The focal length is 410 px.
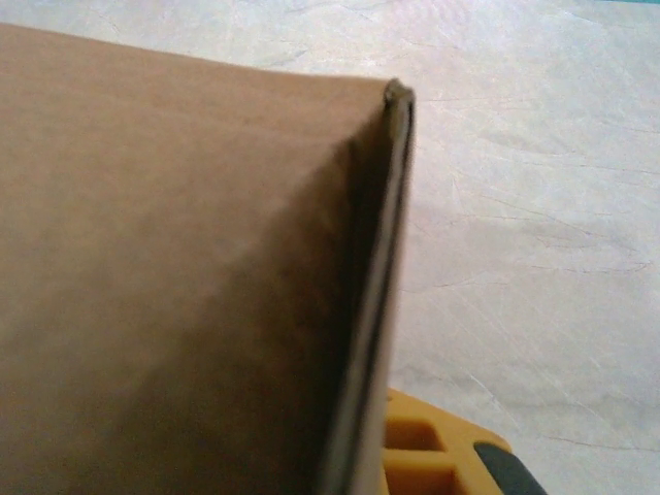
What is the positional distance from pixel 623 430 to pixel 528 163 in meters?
0.14

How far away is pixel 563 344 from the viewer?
0.17 m

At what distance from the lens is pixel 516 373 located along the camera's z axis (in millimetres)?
162

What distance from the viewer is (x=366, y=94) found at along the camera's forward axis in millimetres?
271

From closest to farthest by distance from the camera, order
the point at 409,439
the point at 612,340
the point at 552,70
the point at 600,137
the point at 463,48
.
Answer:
the point at 409,439 → the point at 612,340 → the point at 600,137 → the point at 552,70 → the point at 463,48

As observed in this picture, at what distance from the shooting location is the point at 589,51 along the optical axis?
0.28 meters

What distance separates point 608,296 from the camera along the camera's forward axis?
7.01 inches

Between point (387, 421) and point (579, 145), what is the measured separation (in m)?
0.23

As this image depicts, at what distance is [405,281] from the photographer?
191 millimetres

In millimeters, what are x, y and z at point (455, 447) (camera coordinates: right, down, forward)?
(20, 30, 61)

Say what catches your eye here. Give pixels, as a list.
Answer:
- brown panel (175,278)

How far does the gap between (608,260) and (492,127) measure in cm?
10.3

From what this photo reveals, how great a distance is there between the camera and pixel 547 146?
233 millimetres

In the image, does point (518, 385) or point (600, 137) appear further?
point (600, 137)

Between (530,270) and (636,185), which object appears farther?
(636,185)

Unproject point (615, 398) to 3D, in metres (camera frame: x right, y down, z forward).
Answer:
(0.111, 0.058, 0.154)

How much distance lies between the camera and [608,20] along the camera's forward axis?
0.30 metres

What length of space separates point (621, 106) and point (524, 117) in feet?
0.20
